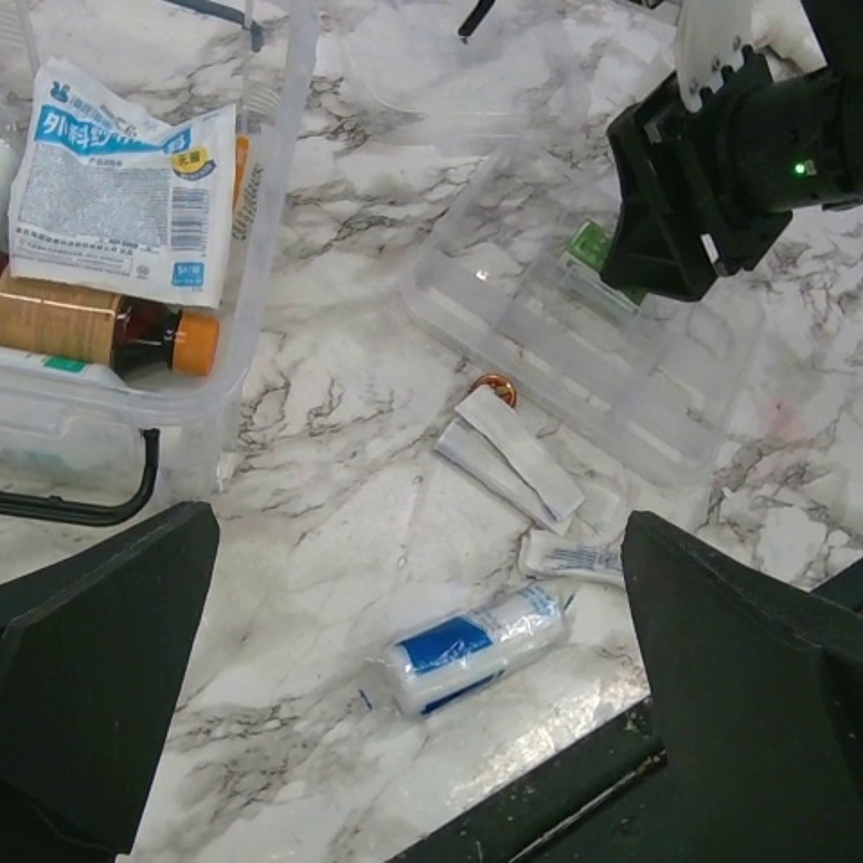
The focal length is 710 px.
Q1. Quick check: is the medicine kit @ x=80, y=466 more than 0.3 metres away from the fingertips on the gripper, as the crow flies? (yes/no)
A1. no

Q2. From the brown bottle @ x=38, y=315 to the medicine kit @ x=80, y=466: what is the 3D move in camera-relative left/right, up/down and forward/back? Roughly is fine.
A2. right: 0.01 metres, down: 0.07 metres and forward: 0.02 metres

